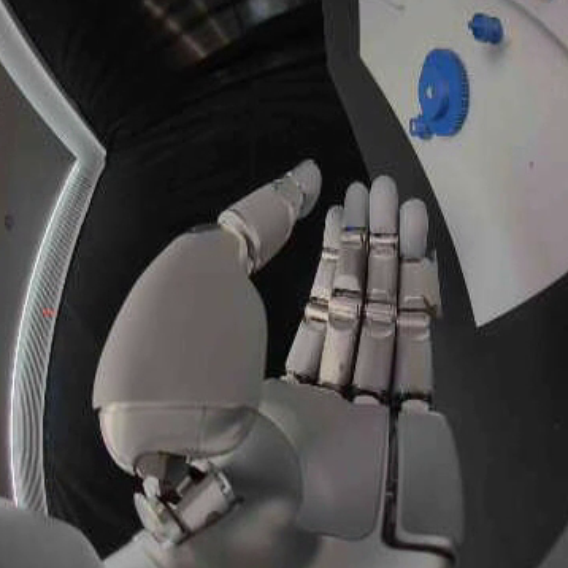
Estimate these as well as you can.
**Question:** i need the depth for pixel (302, 37)
A rough figure will do.
**Answer:** 744 mm

**Question:** Looking at this photo, what's the depth of pixel (122, 145)? A rough figure will do.
**Answer:** 1143 mm

**Question:** Given 640 mm, is pixel (135, 195) nearer the camera than that? True or false?
**Answer:** false

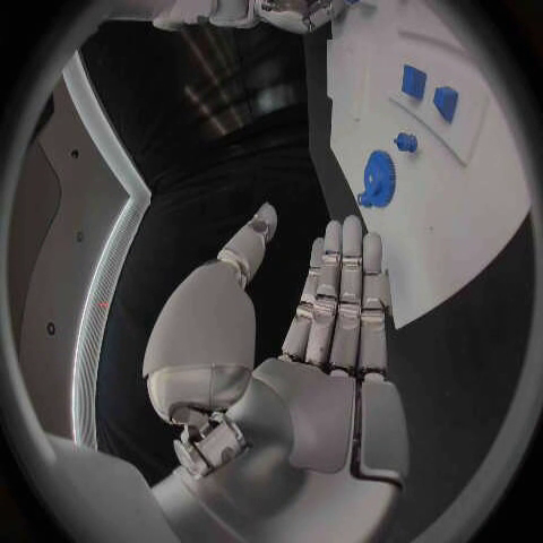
**Question:** i need the depth for pixel (138, 341)
A rough figure will do.
**Answer:** 703 mm

**Question:** Looking at this photo, what's the depth of pixel (281, 229)? A rough figure will do.
**Answer:** 796 mm

**Question:** Given 300 mm, is pixel (277, 338) nearer the camera than that? True or false?
**Answer:** false

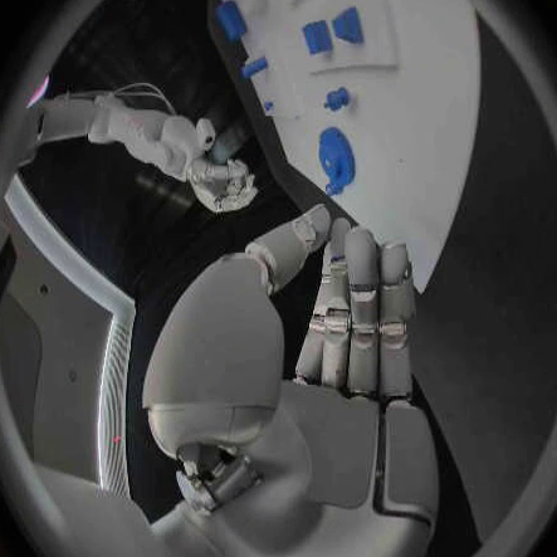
**Question:** i need the depth for pixel (193, 244)
A rough figure will do.
**Answer:** 1237 mm

**Question:** Looking at this photo, what's the depth of pixel (409, 228)? A rough figure will do.
**Answer:** 127 mm

**Question:** Given 2000 mm, is pixel (170, 269) nearer the camera than that? True or false?
**Answer:** true

